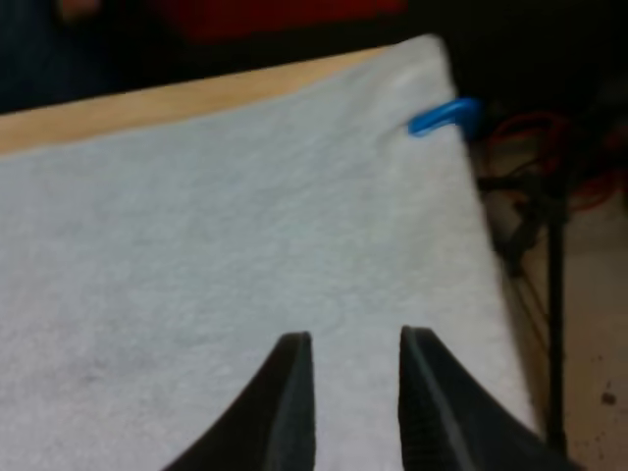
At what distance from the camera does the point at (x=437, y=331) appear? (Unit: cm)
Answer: Its depth is about 41.9 cm.
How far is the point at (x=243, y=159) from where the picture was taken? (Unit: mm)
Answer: The depth is 475 mm.
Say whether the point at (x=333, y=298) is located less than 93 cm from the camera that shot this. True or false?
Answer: True
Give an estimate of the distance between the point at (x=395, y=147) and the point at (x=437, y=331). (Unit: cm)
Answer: Roughly 14.8 cm.
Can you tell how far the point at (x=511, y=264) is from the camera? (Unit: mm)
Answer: 1106 mm from the camera.
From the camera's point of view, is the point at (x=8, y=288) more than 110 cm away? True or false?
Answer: False
